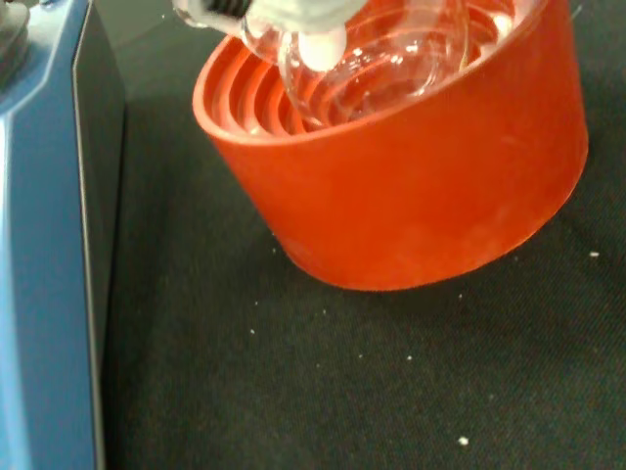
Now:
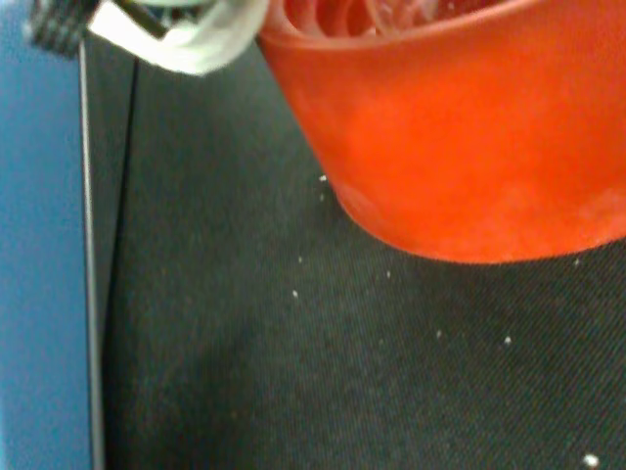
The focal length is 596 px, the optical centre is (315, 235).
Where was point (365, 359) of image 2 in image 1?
[305, 380]
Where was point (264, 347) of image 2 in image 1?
[227, 375]
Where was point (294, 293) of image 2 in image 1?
[252, 331]
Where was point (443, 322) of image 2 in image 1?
[364, 347]
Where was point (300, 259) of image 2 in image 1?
[256, 303]
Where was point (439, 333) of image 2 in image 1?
[361, 355]
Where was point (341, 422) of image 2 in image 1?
[287, 430]
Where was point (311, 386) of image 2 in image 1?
[264, 404]
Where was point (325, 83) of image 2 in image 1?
[260, 169]
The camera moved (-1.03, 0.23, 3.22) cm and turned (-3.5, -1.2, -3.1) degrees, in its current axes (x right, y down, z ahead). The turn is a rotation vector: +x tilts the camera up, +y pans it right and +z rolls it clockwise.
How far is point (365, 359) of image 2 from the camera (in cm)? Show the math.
Same point in image 1: (305, 380)
Lens distortion: small
With the camera's turn undone = (305, 380) rotated by (3.5, 1.2, 3.1) degrees = (311, 342)
Disparity in x = 311 - 365 = -54 px
Pixels from centre = 311 - 315 = -4 px
Depth = (focal length · move right - pixels from centre · move ahead) / disparity = (596 · (-1.03) - (-4) · 3.22) / (-54) = (-613.88 - (-12.88)) / (-54) = -601 / (-54) = 11.1 cm
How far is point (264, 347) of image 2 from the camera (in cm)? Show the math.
Same point in image 1: (227, 375)
Lens distortion: small
With the camera's turn undone = (227, 375) rotated by (3.5, 1.2, 3.1) degrees = (234, 332)
Disparity in x = 234 - 264 = -30 px
Pixels from centre = 234 - 315 = -81 px
Depth = (focal length · move right - pixels from centre · move ahead) / disparity = (596 · (-1.03) - (-81) · 3.22) / (-30) = (-613.88 - (-260.82)) / (-30) = -353.06 / (-30) = 11.8 cm
